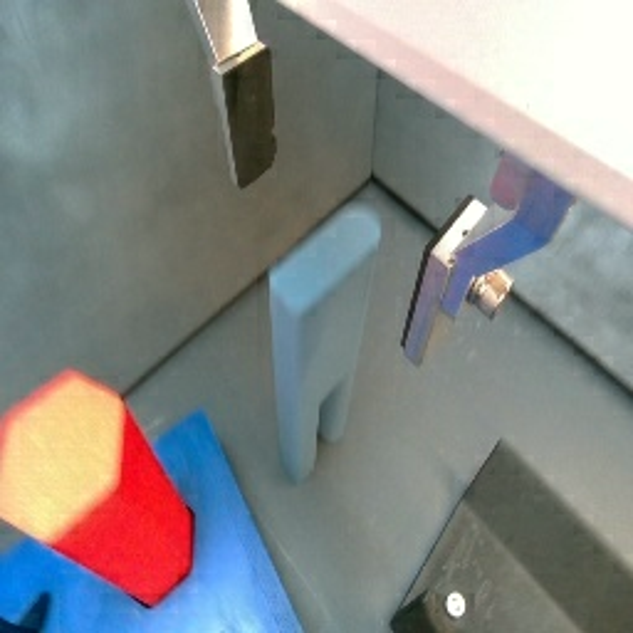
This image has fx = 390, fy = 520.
Point (483, 414) sits 0.293 m from the camera.
The distance between the lens and point (550, 307) is 0.320 m.
The actual distance between point (322, 100) and point (352, 463) is close to 0.249 m.
Of point (322, 100) and point (164, 574), the one in front from the camera's view is point (164, 574).
